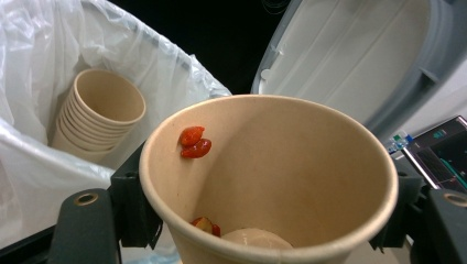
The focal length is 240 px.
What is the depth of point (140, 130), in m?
0.32
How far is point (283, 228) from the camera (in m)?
0.14
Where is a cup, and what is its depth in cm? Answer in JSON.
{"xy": [292, 179], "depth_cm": 12.1}
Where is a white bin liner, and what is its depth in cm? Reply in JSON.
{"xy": [65, 36], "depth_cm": 21.2}
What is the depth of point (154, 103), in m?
0.30
